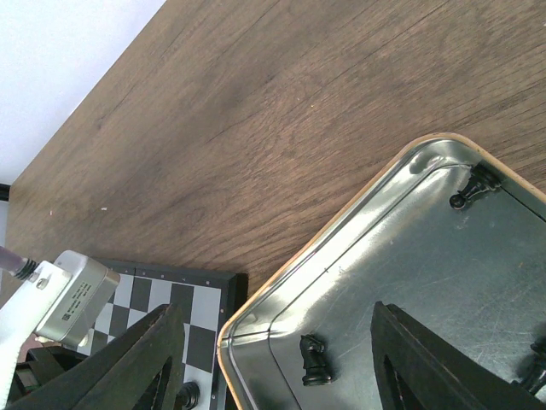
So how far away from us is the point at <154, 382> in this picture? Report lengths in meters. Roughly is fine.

About 0.08 meters.

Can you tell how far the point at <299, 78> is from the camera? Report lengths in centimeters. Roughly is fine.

About 28 centimeters.

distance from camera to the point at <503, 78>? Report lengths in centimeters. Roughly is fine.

About 19 centimeters.

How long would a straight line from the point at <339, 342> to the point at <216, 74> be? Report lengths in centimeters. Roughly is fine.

About 29 centimeters.

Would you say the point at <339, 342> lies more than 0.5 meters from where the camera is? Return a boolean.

False

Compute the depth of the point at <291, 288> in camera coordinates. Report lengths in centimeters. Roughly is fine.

About 22 centimeters.

